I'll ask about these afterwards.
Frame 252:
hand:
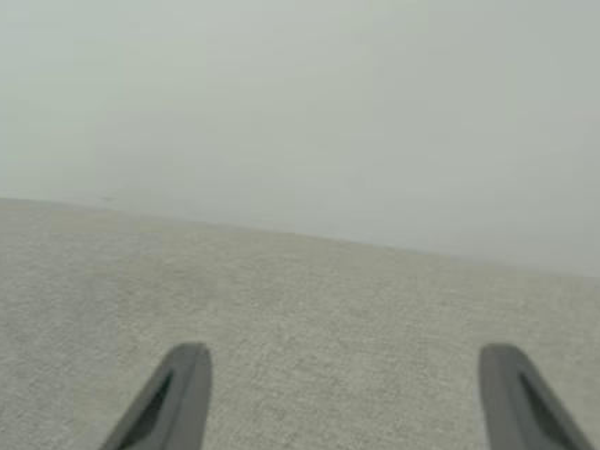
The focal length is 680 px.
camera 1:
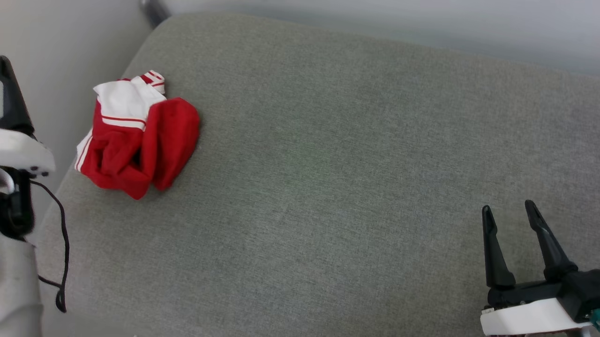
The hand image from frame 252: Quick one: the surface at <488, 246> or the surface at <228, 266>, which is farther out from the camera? the surface at <488, 246>
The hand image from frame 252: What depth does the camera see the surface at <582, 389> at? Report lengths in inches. 10.1 inches
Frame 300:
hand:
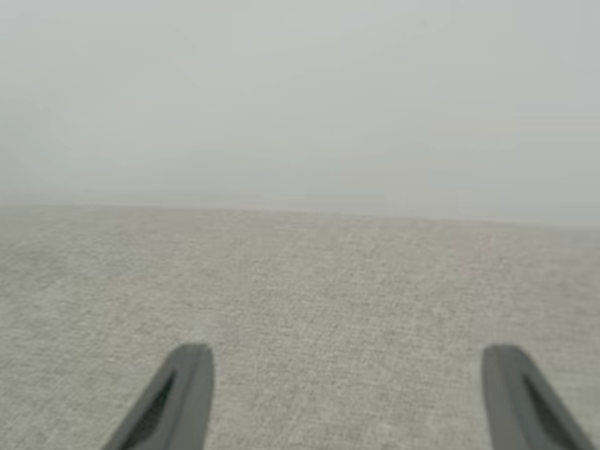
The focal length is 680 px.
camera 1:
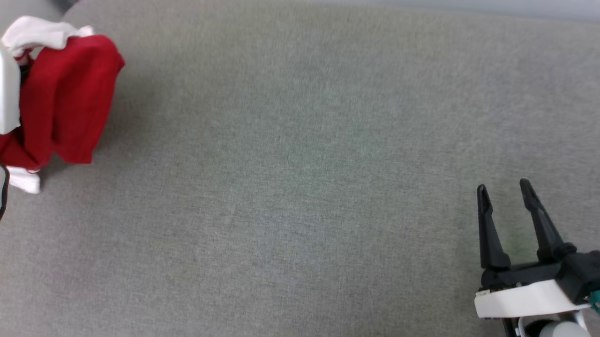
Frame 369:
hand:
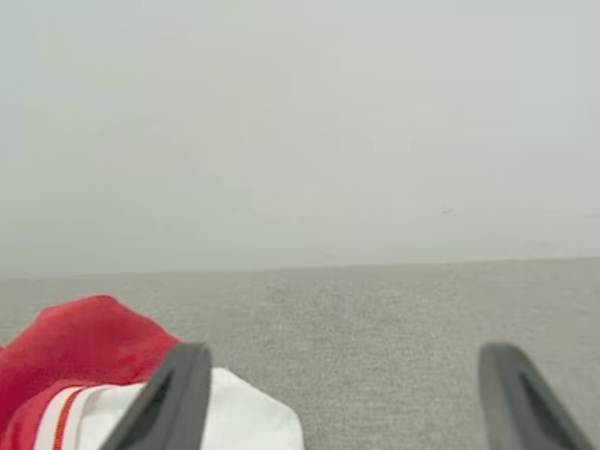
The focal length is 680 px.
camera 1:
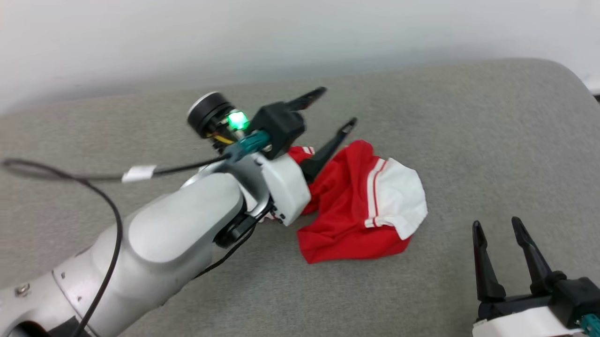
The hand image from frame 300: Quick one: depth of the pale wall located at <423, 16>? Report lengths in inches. 19.4 inches
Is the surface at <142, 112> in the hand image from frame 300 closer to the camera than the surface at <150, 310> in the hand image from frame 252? no
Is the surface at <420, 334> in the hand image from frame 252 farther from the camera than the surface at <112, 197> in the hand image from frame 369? no
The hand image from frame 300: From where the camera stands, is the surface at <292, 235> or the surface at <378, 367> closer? the surface at <378, 367>
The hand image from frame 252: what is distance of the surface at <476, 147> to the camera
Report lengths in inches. 20.9 inches
